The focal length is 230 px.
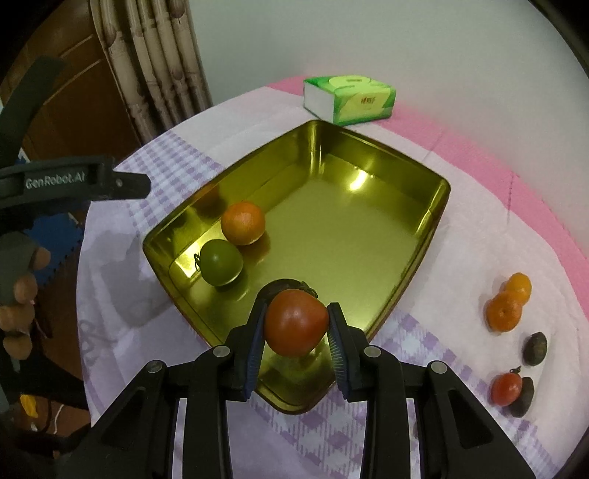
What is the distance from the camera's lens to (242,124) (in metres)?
0.329

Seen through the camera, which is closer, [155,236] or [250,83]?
[155,236]

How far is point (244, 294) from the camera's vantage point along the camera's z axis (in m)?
0.178

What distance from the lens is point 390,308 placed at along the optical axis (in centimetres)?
11.9

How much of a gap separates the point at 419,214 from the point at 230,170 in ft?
0.639

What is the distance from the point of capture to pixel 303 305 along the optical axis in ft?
0.336

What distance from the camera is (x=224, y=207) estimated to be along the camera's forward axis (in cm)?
21.5

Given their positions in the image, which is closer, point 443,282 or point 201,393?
point 201,393

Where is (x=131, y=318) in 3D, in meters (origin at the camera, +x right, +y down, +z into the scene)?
(-0.156, 0.065, 0.168)

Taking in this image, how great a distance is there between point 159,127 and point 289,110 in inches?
35.12

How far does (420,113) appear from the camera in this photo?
0.353m

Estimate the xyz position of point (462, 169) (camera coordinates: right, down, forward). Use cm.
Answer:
(25.3, -12.2, 25.9)

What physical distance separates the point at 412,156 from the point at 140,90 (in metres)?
1.102

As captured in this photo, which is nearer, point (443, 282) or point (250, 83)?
point (443, 282)

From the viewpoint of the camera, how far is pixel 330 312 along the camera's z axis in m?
0.108

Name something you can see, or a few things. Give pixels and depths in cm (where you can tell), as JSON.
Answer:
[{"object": "green tomato", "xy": [221, 262], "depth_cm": 16.3}, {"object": "green tissue box", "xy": [348, 98], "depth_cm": 27.1}, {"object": "pink strip", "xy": [520, 195]}, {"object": "small red tomato", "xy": [506, 388]}, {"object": "gold metal tray", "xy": [438, 206]}]

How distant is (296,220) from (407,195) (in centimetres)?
12.7

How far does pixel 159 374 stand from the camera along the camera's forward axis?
0.061 meters
